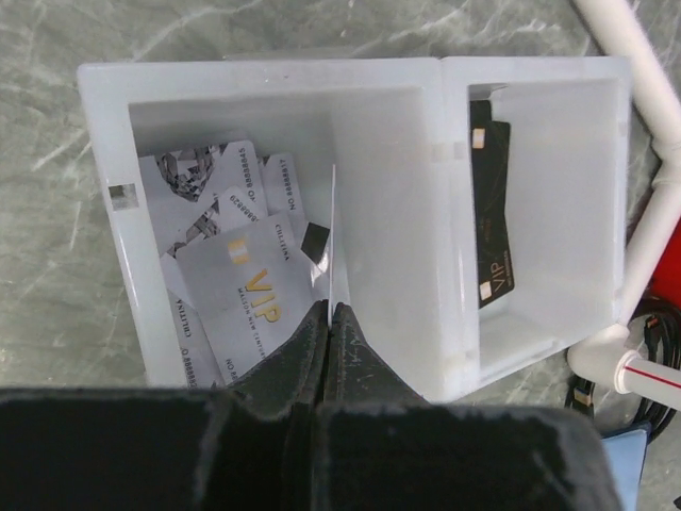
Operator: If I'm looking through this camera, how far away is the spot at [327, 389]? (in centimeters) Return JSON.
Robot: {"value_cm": 8}
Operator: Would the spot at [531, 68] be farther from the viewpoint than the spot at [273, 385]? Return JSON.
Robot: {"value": true}
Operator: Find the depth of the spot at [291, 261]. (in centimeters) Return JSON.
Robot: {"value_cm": 22}
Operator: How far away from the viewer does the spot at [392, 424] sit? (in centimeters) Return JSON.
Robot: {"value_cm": 3}
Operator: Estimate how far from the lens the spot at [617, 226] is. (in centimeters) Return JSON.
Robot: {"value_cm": 24}
